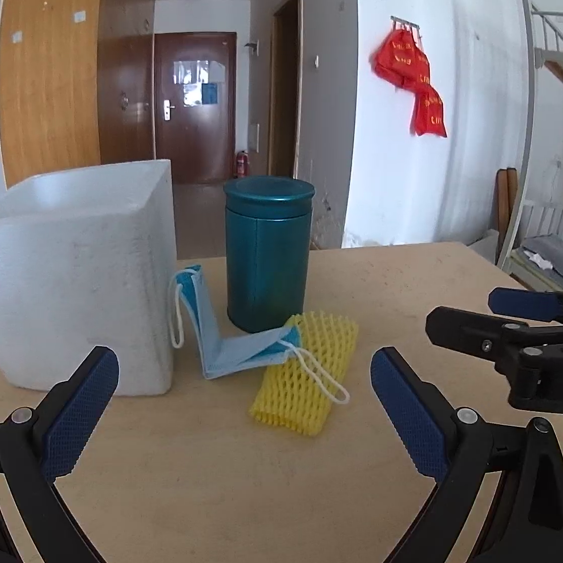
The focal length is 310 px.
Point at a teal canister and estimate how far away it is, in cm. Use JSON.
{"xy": [267, 257], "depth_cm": 27.4}
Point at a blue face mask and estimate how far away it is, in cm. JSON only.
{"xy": [226, 342], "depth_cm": 27.9}
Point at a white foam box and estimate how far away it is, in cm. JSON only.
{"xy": [65, 282], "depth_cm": 17.3}
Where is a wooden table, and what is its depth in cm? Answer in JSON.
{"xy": [216, 473], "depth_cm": 17.4}
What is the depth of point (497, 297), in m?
0.158
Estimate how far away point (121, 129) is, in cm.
179.3
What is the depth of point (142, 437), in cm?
19.7
